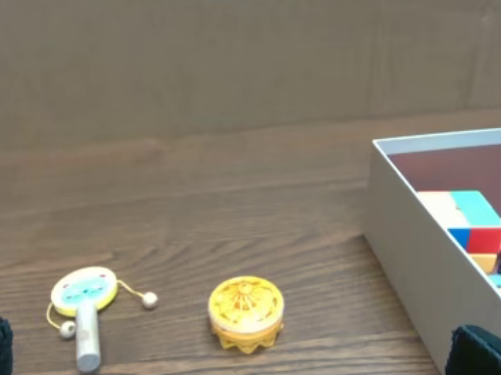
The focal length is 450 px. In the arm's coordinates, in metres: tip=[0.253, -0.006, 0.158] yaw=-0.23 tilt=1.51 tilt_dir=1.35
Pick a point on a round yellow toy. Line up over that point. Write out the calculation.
Round yellow toy: pixel (246, 303)
Going straight down, the gripper lands: below the image
Offset right in the image ~ 0.003 m
Offset up in the image ~ 0.160 m
Image right, in the arm's axes = (cos(yaw), sin(yaw)) = (cos(-0.23), sin(-0.23)) = (0.974, -0.228)
Image up, in the arm's axes = (-sin(yaw), cos(yaw)) = (0.228, 0.974)
Move = offset right * image right + offset up * image up = 0.003 * (0.974, -0.228) + 0.160 * (0.228, 0.974) = (0.039, 0.155) m
New position = tip + move = (0.253, -0.006) + (0.039, 0.155) = (0.292, 0.149) m
Distance to move = sqrt(0.039**2 + 0.155**2) = 0.160 m
Already lined up (within 0.02 m)? 0.160 >= 0.02, so no
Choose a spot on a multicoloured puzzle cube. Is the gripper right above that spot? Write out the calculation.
Multicoloured puzzle cube: pixel (460, 208)
Going straight down, the gripper lands: below the image
Offset right in the image ~ 0.167 m
Offset up in the image ~ 0.219 m
Image right, in the arm's axes = (cos(yaw), sin(yaw)) = (cos(-0.23), sin(-0.23)) = (0.974, -0.228)
Image up, in the arm's axes = (-sin(yaw), cos(yaw)) = (0.228, 0.974)
Move = offset right * image right + offset up * image up = 0.167 * (0.974, -0.228) + 0.219 * (0.228, 0.974) = (0.213, 0.175) m
New position = tip + move = (0.253, -0.006) + (0.213, 0.175) = (0.466, 0.169) m
Distance to move = sqrt(0.213**2 + 0.175**2) = 0.276 m
Lined up (within 0.02 m)? 0.276 >= 0.02, so no
